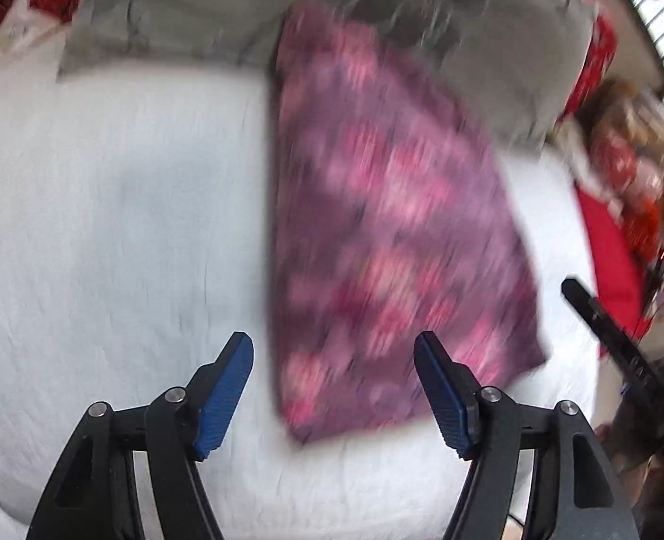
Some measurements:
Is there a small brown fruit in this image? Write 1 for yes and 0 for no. 0
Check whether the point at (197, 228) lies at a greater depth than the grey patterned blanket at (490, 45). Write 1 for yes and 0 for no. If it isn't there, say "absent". 0
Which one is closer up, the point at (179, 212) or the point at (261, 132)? the point at (179, 212)
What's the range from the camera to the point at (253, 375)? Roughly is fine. ~17 cm
